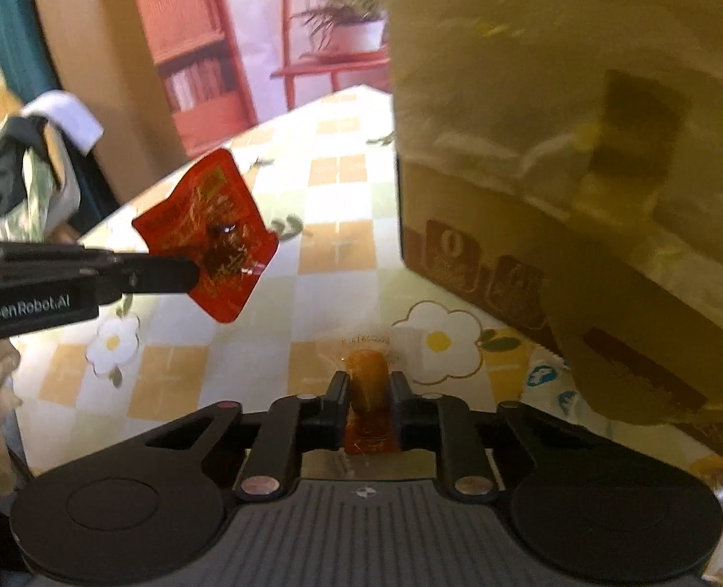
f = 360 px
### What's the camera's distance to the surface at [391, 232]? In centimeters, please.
About 26.8 centimeters.

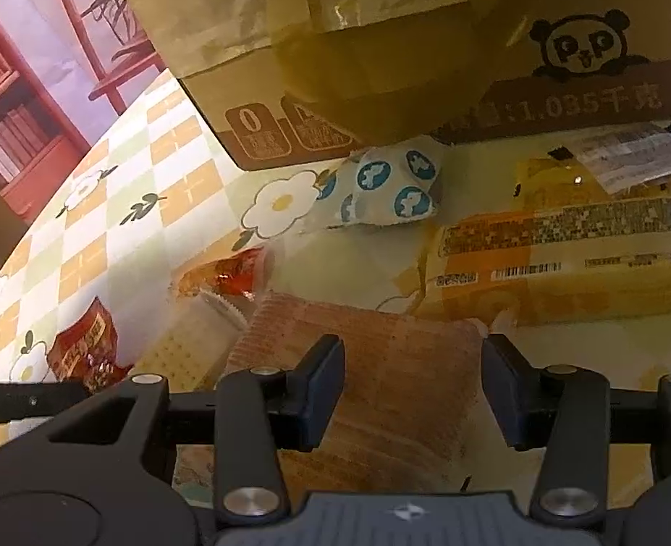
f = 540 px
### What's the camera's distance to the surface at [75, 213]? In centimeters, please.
About 48.0 centimeters.

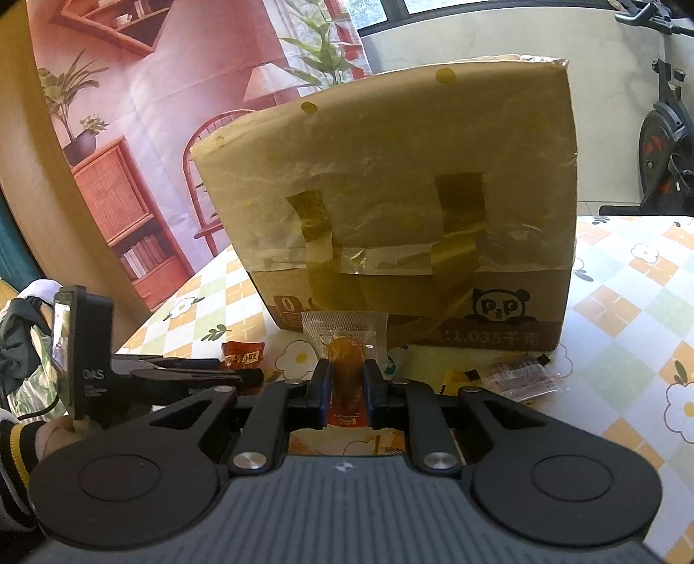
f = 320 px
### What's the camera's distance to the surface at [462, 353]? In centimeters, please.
About 25.7 centimeters.

